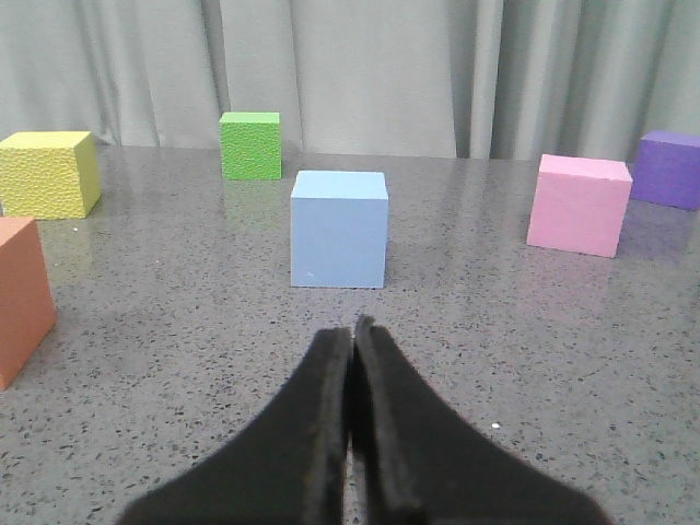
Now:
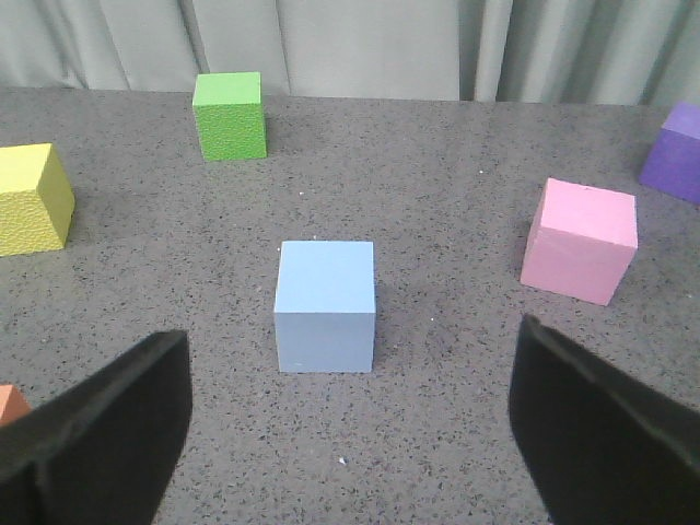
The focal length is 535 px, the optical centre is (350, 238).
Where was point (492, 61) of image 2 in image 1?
[483, 124]
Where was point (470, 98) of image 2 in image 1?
[467, 157]
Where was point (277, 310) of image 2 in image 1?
[294, 196]
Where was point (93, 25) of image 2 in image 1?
[136, 88]
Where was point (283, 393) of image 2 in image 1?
[295, 298]
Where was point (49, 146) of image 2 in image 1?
[89, 132]
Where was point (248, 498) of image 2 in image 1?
[256, 358]
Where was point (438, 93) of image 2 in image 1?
[437, 151]
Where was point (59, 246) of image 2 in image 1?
[81, 215]
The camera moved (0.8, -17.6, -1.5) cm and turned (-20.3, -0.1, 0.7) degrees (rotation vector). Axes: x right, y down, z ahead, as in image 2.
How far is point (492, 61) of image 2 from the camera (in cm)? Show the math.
Same point in image 1: (483, 124)
Lens distortion: small
Without the rotation = (483, 124) rotated by (20.3, 0.1, -0.7) degrees = (502, -103)
Parallax in y = -103 − 61 = -164 px
Pixels from centre = -103 − 238 = -341 px
Depth = (focal length × move down − pixels from centre × move ahead) / parallax = (535 × (-17.6) − (-341) × (-1.5)) / (-164) = (-9416 − 511.5) / (-164) = -9927.5 / (-164) = 60.5 cm
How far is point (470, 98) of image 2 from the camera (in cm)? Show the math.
Same point in image 1: (467, 157)
Lens distortion: small
Without the rotation = (467, 157) rotated by (20.3, 0.1, -0.7) degrees = (481, -59)
Parallax in y = -59 − 98 = -157 px
Pixels from centre = -59 − 238 = -297 px
Depth = (focal length × move down − pixels from centre × move ahead) / parallax = (535 × (-17.6) − (-297) × (-1.5)) / (-157) = (-9416 − 445.5) / (-157) = -9861.5 / (-157) = 62.8 cm
